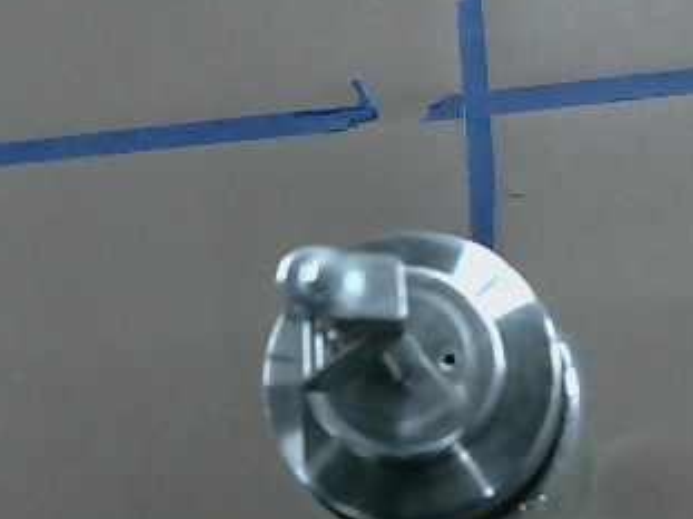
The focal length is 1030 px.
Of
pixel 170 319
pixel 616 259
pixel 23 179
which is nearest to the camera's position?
pixel 616 259

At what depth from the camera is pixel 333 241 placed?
14.42 inches

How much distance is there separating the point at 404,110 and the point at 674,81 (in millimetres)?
98

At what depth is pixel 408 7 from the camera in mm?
393

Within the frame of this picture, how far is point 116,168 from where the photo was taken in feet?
1.290

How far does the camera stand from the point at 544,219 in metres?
0.353

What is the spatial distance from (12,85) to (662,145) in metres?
0.252

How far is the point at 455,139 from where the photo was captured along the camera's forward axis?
1.215ft

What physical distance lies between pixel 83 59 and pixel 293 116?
3.61 inches

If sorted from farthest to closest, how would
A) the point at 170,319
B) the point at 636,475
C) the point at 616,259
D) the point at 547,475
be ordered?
the point at 170,319, the point at 616,259, the point at 636,475, the point at 547,475

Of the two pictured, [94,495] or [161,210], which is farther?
[161,210]

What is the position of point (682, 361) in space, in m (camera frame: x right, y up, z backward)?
(0.109, -0.033, -0.328)

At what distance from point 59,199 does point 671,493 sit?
0.241 m

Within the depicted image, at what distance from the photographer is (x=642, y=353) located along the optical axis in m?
0.331

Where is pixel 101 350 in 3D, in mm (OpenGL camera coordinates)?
(-85, -32, -369)

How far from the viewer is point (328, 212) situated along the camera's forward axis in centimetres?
37.0

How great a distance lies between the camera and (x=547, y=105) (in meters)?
0.368

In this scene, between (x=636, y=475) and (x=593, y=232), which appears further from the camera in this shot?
(x=593, y=232)

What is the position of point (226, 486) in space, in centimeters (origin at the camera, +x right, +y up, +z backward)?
(-3.9, -7.4, -34.4)

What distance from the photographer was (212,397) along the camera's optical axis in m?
0.355

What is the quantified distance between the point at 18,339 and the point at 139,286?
0.046m

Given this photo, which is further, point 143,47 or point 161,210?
point 143,47
